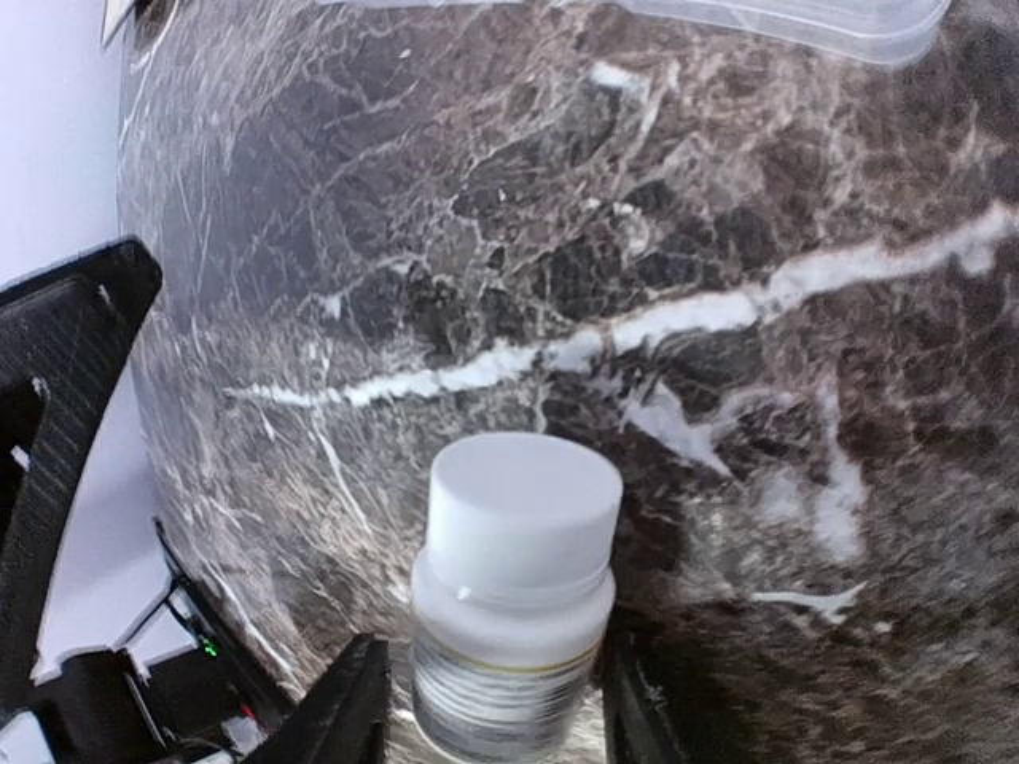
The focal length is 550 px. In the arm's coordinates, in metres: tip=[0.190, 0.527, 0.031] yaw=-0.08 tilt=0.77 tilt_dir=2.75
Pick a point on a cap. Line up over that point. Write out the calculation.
Cap: pixel (521, 502)
Spot straight below the gripper: (496, 660)
Gap right in the image ≈ 0.009 m
Gap up in the image ≈ 0.038 m
Image right, in the arm's axes = (cos(yaw), sin(yaw)) = (cos(-0.08), sin(-0.08)) = (0.997, -0.080)
Image up, in the arm's axes = (-sin(yaw), cos(yaw)) = (0.080, 0.997)
Move = gap right * image right + gap up * image up = 0.009 * (0.997, -0.080) + 0.038 * (0.080, 0.997) = (0.012, 0.037) m
Goal = tip + move = (0.190, 0.527) + (0.012, 0.037) = (0.202, 0.564) m
Length of the move = sqrt(0.012^2 + 0.037^2) = 0.039 m
Already lined up (within 0.02 m)? 0.039 >= 0.02, so no
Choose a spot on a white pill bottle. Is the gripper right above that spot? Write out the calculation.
White pill bottle: pixel (511, 581)
Spot straight below the gripper: (496, 660)
Gap right in the image ≈ 0.011 m
Gap up in the image ≈ 0.027 m
Image right, in the arm's axes = (cos(yaw), sin(yaw)) = (cos(-0.08), sin(-0.08)) = (0.997, -0.080)
Image up, in the arm's axes = (-sin(yaw), cos(yaw)) = (0.080, 0.997)
Move = gap right * image right + gap up * image up = 0.011 * (0.997, -0.080) + 0.027 * (0.080, 0.997) = (0.013, 0.026) m
Goal = tip + move = (0.190, 0.527) + (0.013, 0.026) = (0.203, 0.553) m
Length of the move = sqrt(0.013^2 + 0.026^2) = 0.029 m
Lined up (within 0.02 m)? 0.029 >= 0.02, so no
